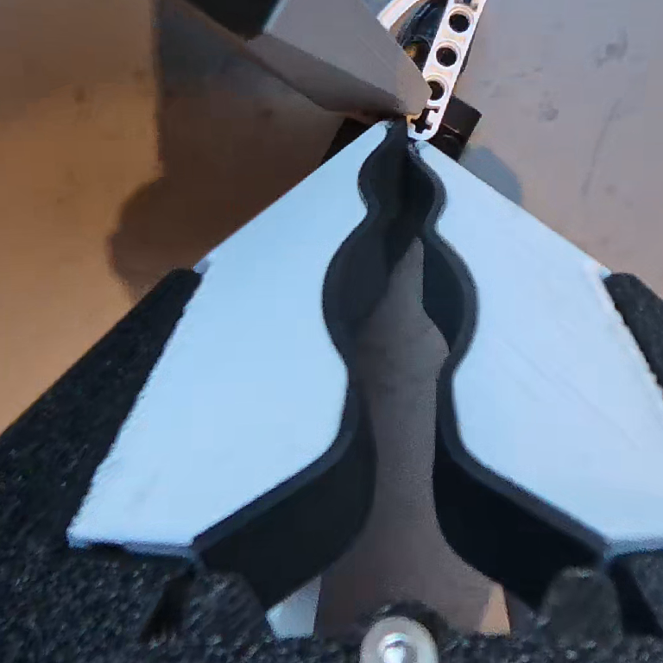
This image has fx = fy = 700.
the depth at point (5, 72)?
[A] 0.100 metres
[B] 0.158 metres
B
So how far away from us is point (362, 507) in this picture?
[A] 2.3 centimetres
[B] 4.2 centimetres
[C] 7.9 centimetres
C
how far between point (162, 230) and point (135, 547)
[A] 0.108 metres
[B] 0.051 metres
A
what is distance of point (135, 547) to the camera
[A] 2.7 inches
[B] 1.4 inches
A
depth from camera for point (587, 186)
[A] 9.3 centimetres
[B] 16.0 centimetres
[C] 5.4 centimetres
B
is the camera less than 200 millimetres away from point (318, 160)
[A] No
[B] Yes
B
